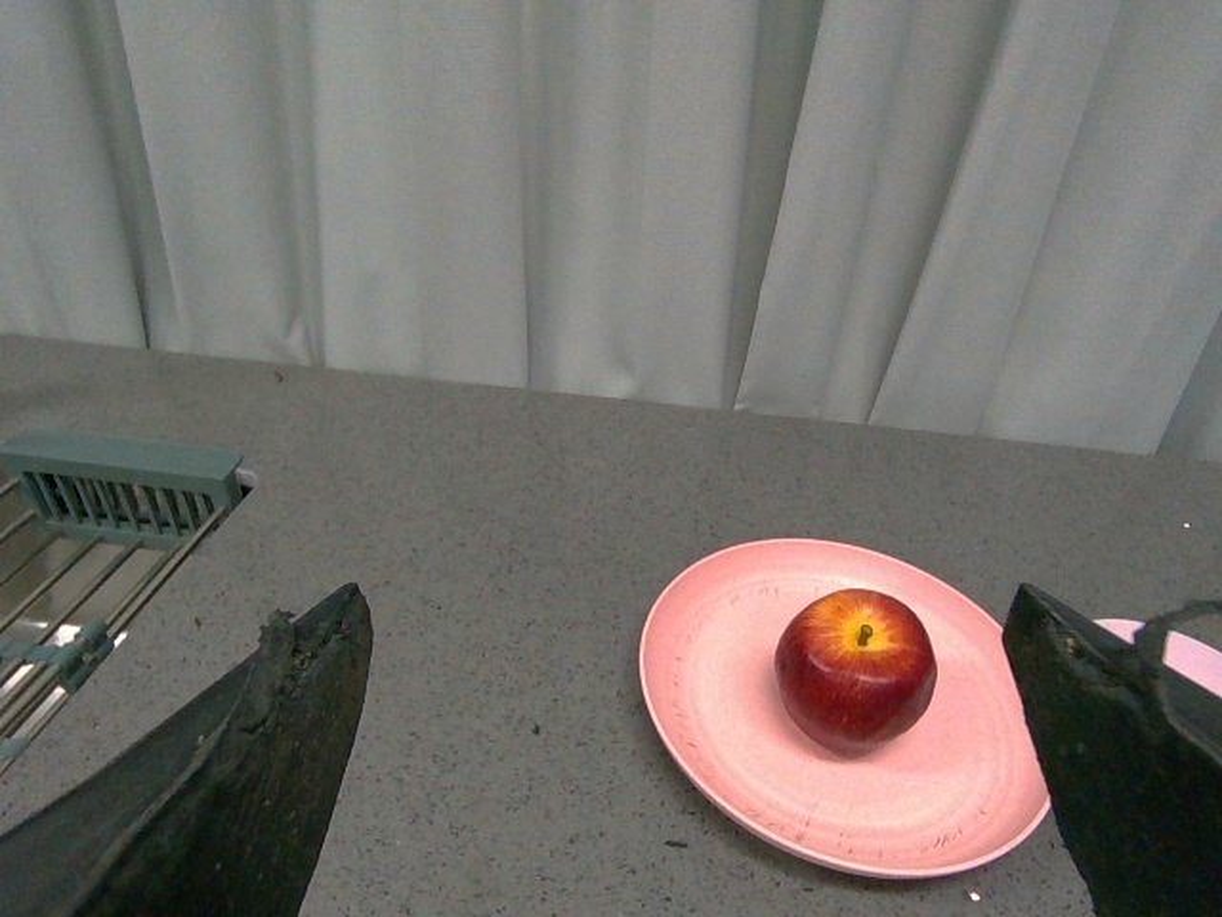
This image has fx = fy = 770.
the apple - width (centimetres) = 8
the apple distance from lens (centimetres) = 38
